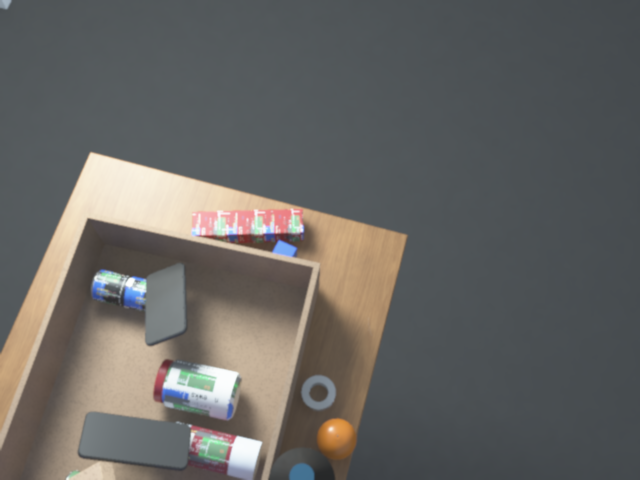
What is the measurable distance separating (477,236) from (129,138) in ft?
3.525

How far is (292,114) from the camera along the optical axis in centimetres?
237.7

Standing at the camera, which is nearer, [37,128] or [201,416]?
[201,416]

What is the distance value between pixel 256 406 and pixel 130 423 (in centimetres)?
20.9

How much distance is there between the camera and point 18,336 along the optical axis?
1321 mm

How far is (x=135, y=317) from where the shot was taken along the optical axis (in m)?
1.334

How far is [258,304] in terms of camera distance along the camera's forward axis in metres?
1.346

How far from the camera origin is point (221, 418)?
123.1 cm

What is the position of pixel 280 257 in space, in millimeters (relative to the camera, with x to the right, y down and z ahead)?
(-64, 28, 1255)

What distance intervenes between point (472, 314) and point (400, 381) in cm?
27.9

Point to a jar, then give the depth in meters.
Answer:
(197, 388), 1.213 meters

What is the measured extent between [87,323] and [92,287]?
7.1 centimetres

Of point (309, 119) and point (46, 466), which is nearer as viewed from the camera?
point (46, 466)

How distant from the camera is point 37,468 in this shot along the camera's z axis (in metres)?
1.237

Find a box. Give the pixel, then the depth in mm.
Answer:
(249,225), 1361 mm

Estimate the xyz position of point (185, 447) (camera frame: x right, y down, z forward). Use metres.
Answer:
(-0.204, 0.315, 1.179)

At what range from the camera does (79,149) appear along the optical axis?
2.320 meters

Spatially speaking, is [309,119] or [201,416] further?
[309,119]

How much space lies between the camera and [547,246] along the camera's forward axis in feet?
7.302
